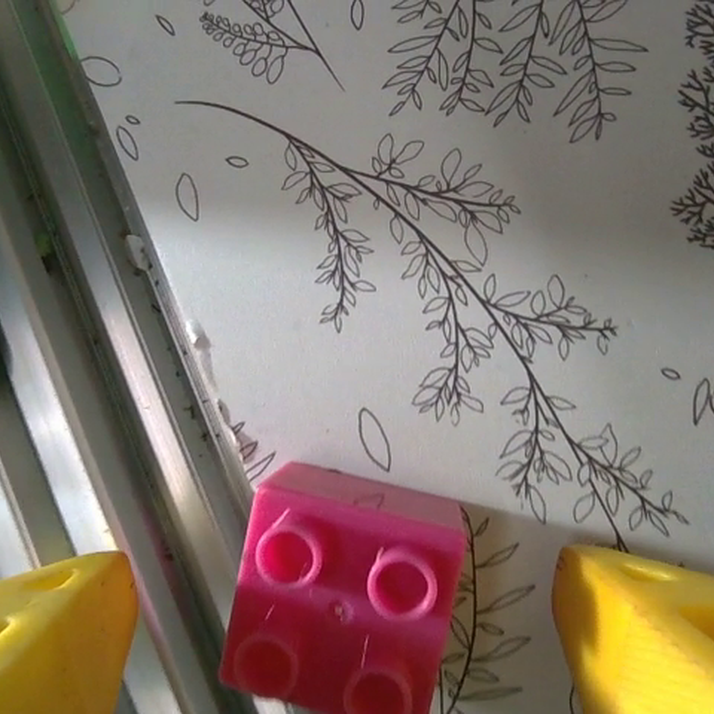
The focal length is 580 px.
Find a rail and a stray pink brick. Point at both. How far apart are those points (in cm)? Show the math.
Rail: pixel (110, 432), depth ≈ 11.2 cm
Stray pink brick: pixel (348, 603), depth ≈ 8.2 cm
Gap in the image plane ≈ 5.0 cm
Depth gap = 11.2 - 8.2 = 3.0 cm
Total distance = sqrt(gap in the image plane^2 + depth gap^2) = sqrt(5.0^2 + 3.0^2) = 5.8 cm
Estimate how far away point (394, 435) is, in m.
0.101
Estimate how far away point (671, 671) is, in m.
0.063
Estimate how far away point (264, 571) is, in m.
0.082
